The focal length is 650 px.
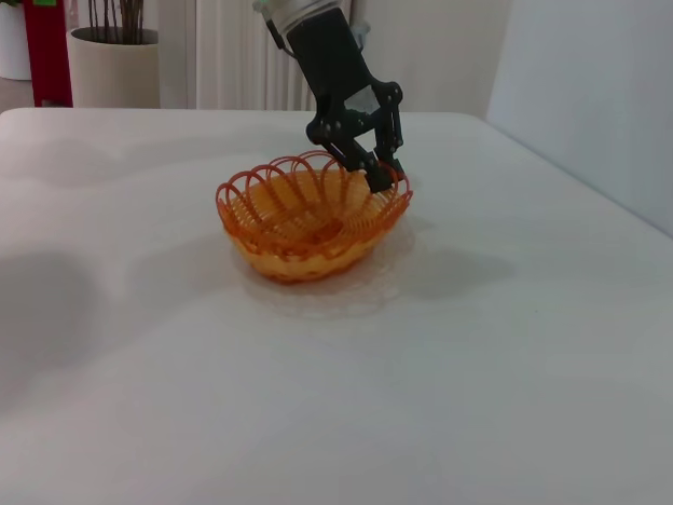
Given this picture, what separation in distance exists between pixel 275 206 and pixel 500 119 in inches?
17.74

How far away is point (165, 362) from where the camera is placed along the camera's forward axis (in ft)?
1.235

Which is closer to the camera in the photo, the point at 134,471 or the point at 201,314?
the point at 134,471

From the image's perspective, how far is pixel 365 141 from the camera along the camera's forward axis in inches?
29.97

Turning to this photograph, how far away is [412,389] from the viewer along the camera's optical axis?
0.374 metres

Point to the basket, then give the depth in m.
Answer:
(307, 218), 0.532 m

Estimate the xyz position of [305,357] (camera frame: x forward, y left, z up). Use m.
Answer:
(0.391, 0.018, -0.063)

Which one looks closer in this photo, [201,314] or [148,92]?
[201,314]

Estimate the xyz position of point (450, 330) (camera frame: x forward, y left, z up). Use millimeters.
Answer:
(431, -75, -52)

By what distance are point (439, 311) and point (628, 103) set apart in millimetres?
354

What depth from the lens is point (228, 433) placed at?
13.03 inches

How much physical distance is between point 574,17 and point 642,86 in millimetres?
137

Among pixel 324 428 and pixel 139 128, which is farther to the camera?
pixel 139 128

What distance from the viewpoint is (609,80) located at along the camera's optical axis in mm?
674

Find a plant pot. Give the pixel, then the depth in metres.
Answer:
(113, 67), 2.210 metres

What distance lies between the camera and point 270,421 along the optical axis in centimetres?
34.0

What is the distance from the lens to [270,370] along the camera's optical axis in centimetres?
37.8

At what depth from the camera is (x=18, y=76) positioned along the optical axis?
3.400 meters

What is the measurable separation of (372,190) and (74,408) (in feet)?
0.891
